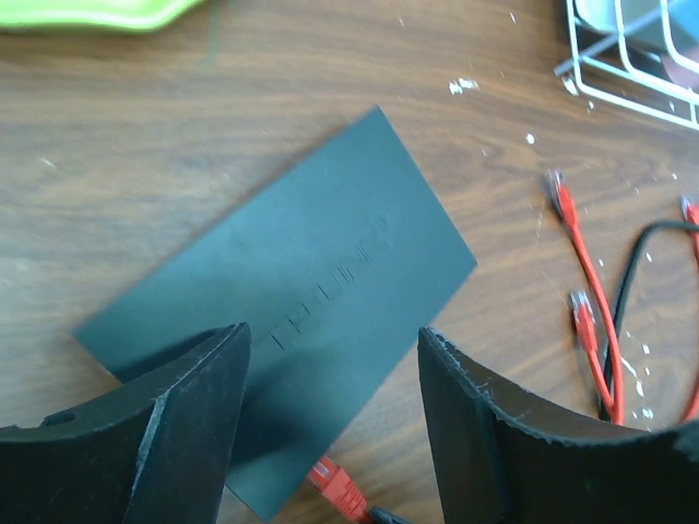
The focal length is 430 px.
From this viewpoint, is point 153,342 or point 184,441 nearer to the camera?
point 184,441

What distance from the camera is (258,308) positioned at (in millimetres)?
165

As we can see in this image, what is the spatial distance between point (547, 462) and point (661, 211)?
450 millimetres

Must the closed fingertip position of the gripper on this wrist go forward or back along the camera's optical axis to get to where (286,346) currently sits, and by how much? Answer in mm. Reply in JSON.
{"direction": "forward", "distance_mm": 22}

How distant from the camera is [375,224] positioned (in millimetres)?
198

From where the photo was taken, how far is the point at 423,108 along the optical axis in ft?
0.83

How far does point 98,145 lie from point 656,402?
0.45 meters

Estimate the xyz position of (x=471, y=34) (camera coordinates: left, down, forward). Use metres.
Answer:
(-0.077, -0.154, 0.282)

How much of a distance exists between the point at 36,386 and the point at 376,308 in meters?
0.13

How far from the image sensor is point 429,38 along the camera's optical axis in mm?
262

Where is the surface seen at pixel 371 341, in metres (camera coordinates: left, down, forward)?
(-0.007, 0.034, 0.191)

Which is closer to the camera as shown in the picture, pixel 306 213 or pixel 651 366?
pixel 306 213

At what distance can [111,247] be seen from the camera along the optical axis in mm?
162

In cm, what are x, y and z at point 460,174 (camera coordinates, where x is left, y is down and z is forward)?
(-6.5, -5.7, 26.5)

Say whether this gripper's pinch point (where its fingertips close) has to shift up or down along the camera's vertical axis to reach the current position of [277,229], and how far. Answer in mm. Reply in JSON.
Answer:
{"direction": "up", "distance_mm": 39}

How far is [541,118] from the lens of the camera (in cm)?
31.5

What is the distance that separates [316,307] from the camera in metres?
0.18

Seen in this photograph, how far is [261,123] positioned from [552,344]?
24.1 cm

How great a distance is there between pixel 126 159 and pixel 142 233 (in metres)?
0.03

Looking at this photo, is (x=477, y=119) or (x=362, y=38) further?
(x=477, y=119)

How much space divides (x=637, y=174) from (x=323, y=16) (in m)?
0.32

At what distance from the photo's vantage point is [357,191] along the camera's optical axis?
194 millimetres

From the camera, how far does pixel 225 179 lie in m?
0.19

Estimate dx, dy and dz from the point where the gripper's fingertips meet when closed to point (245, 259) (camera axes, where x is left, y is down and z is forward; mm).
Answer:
(35, -27, 16)

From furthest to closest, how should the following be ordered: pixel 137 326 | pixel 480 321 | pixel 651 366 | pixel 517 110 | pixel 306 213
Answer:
pixel 651 366 → pixel 517 110 → pixel 480 321 → pixel 306 213 → pixel 137 326

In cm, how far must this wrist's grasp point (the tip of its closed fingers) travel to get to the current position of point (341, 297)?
3.8

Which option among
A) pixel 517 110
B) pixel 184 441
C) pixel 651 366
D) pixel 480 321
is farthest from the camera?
pixel 651 366
